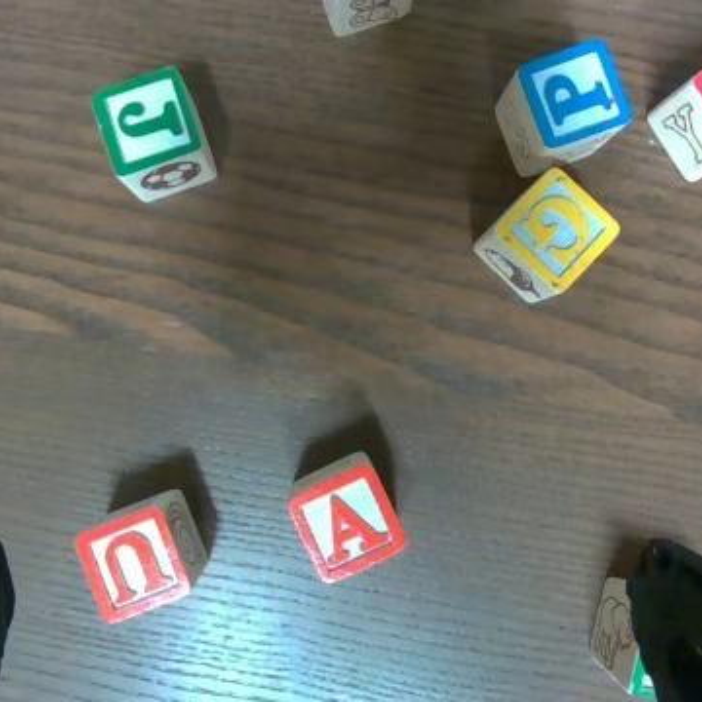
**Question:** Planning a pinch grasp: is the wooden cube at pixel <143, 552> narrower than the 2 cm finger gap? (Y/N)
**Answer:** N

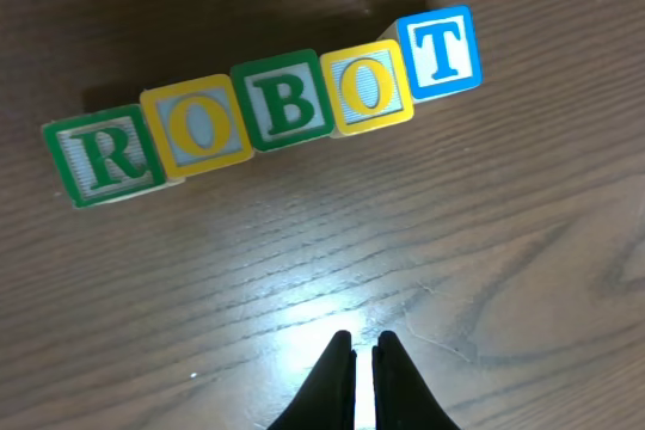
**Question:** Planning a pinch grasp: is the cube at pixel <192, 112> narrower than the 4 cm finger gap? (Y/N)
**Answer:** Y

